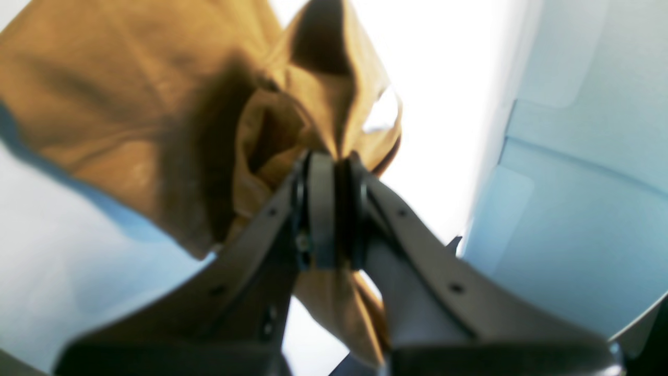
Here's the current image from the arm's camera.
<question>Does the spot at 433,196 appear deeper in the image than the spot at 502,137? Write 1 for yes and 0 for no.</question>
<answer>0</answer>
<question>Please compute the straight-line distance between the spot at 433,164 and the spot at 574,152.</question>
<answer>Roughly 0.326 meters in a straight line.</answer>
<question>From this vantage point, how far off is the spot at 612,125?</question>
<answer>Looks like 0.503 meters.</answer>
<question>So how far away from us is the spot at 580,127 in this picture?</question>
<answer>Its depth is about 0.540 meters.</answer>
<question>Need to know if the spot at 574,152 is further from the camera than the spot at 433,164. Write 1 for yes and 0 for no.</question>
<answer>1</answer>
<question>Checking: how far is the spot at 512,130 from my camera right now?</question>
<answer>About 0.632 meters.</answer>
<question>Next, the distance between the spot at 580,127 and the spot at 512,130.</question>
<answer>0.119 meters</answer>
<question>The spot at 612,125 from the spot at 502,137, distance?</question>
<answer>I get 0.187 meters.</answer>
